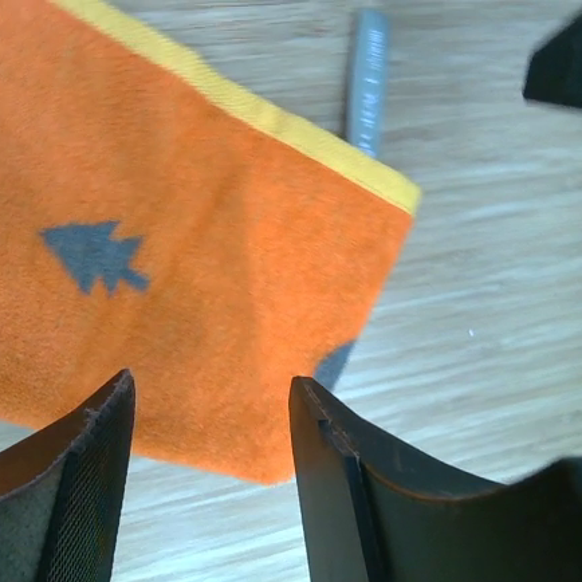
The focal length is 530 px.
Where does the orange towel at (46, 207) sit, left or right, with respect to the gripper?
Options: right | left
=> left
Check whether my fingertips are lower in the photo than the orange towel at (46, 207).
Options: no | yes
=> yes
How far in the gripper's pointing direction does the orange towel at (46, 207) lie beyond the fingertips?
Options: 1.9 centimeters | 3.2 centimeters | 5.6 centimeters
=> 5.6 centimeters
